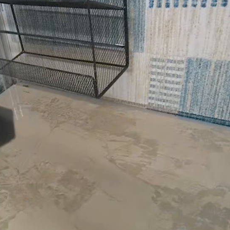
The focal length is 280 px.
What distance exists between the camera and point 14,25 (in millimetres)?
765

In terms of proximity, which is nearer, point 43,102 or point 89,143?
point 89,143

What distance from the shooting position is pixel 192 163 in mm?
535

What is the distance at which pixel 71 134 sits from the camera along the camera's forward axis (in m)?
0.62

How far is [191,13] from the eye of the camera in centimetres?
59.0

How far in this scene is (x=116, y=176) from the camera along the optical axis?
0.51 meters

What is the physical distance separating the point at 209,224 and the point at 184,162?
0.12m

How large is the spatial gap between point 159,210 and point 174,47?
30.9cm

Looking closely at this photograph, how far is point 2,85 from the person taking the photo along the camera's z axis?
87.3 cm

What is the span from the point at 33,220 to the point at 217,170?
0.30 meters

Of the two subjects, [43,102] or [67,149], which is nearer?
[67,149]

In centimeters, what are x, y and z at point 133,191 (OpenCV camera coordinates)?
(2.6, 11.7, 48.5)

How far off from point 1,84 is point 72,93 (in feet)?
0.89

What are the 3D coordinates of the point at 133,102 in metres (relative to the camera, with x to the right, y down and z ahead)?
(0.033, -0.024, 0.722)

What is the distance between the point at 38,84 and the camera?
2.633 ft

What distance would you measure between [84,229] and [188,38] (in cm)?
38.4

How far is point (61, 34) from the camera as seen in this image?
71.6cm

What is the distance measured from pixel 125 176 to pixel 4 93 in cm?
46.4

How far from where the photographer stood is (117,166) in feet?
1.74

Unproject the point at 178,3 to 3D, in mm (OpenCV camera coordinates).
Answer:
(100, -181, 589)
